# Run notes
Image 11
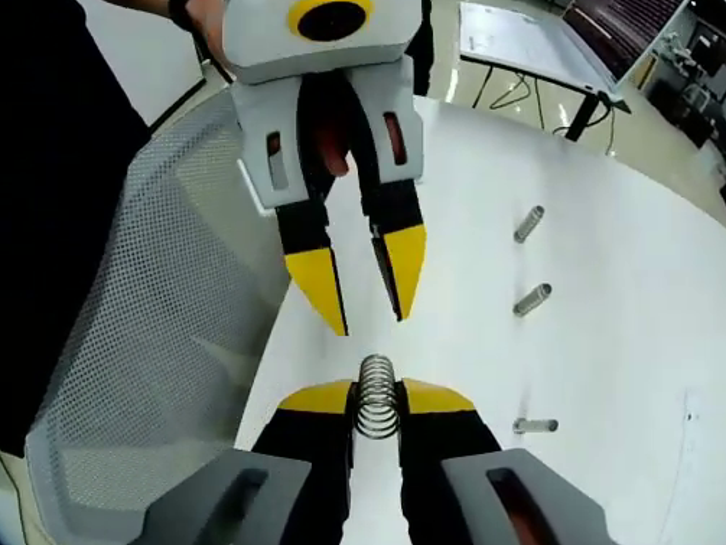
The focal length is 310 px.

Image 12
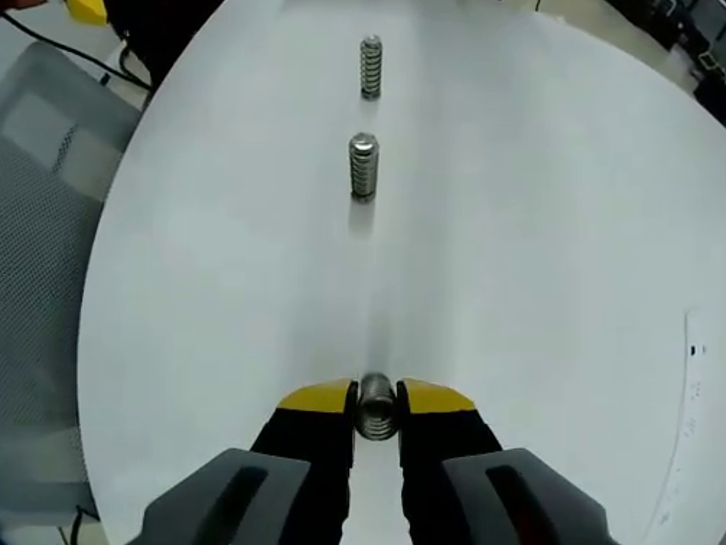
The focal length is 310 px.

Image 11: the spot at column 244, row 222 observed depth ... 27 centimeters
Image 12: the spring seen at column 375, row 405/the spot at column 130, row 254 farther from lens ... The spot at column 130, row 254
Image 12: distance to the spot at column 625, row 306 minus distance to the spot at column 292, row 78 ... -5 centimeters
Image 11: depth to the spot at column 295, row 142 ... 12 centimeters
